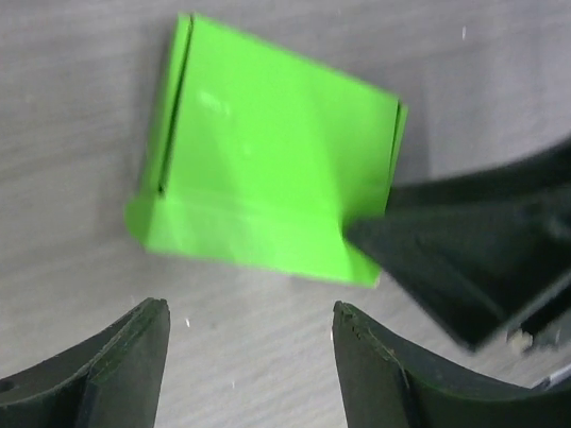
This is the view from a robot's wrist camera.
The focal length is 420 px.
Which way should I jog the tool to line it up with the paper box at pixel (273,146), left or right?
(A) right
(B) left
A
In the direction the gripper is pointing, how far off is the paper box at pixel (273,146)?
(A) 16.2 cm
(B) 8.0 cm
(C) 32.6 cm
B
